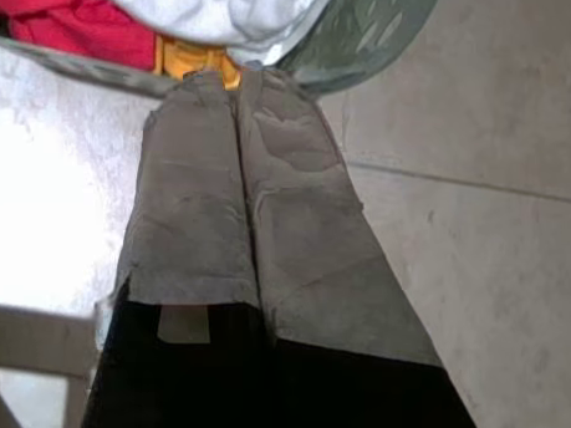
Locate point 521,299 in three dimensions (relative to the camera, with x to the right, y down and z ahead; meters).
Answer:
(0.198, 0.070, 0.734)

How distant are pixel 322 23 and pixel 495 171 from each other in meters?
0.271

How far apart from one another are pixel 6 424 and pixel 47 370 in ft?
0.175

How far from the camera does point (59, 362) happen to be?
0.639 metres

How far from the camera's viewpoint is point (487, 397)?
73.2cm

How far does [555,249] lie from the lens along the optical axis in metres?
0.739

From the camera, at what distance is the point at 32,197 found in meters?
0.625

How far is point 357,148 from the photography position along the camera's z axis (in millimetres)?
694

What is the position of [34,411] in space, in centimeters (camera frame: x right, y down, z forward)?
(-20.2, 15.7, 63.6)

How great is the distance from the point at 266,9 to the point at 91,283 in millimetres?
270

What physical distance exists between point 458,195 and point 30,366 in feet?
1.263

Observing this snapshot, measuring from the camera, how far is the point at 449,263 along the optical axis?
0.717m

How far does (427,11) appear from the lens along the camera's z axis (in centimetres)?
36.6

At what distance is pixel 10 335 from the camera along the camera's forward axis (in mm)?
627

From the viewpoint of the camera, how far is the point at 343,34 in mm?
472

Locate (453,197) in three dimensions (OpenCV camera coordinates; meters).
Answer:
(0.140, -0.017, 0.714)

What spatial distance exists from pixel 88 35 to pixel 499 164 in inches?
14.83

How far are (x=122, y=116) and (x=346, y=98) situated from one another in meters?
0.190
